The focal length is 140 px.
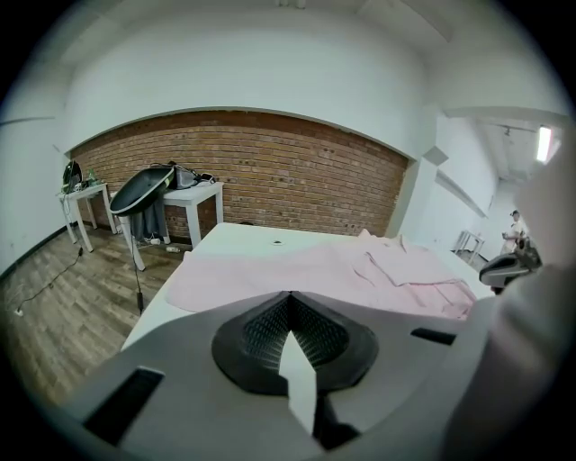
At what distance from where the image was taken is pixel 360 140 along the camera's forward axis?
116.9 centimetres

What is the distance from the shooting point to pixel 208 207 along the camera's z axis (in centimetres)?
127.5

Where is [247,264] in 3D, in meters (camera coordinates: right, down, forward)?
(-0.088, 0.080, 0.274)

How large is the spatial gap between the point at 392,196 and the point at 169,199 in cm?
222.1

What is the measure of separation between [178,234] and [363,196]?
221.4 centimetres

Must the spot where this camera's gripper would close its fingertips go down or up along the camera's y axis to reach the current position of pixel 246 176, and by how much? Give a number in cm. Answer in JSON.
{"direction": "up", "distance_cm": 53.6}

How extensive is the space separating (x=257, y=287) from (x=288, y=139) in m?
1.28

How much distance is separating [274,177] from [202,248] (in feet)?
3.62

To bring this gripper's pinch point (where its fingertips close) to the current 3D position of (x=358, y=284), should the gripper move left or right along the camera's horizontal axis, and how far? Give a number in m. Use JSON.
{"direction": "right", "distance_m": 0.136}

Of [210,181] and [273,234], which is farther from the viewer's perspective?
[210,181]

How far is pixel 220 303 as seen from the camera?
7.14 inches

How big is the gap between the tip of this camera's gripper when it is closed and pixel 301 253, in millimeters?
233

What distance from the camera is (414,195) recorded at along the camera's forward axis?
1283 mm

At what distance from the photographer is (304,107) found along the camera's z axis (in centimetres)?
91.6

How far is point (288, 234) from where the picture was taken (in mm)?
428

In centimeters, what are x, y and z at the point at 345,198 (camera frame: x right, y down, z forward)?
(62.3, -30.9, 142.2)

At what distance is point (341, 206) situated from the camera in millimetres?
1461

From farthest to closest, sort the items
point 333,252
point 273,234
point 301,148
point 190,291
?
1. point 301,148
2. point 273,234
3. point 333,252
4. point 190,291

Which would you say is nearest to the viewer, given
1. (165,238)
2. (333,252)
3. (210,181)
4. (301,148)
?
(333,252)

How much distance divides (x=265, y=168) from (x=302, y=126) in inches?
20.98

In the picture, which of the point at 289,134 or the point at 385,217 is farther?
the point at 385,217

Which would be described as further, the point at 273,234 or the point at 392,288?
the point at 273,234

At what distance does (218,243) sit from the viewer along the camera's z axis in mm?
322

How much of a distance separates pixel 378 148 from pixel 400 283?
156.4cm

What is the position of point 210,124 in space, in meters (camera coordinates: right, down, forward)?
(-0.722, -0.940, 0.977)

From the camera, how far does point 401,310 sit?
0.19 m

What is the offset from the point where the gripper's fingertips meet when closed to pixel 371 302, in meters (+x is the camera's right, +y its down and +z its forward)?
(0.144, 0.087, 0.098)
